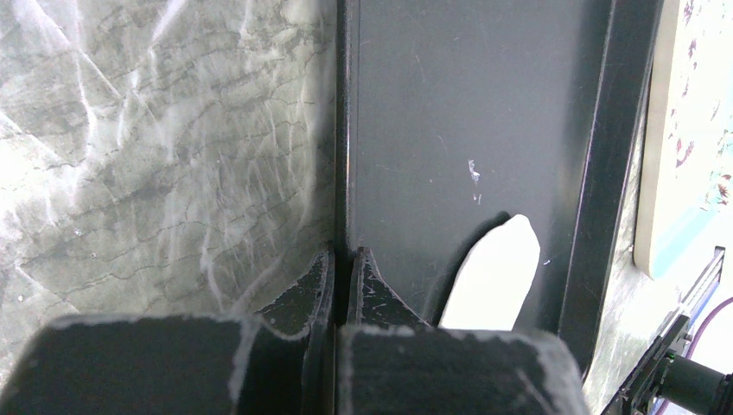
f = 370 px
> Quick one: lateral offset from the jaws to the black tray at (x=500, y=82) (cm)?
right by 7.6 cm
> how far do I still have to push forward to be even with the black tray
Give it in cm.
roughly 9.6 cm
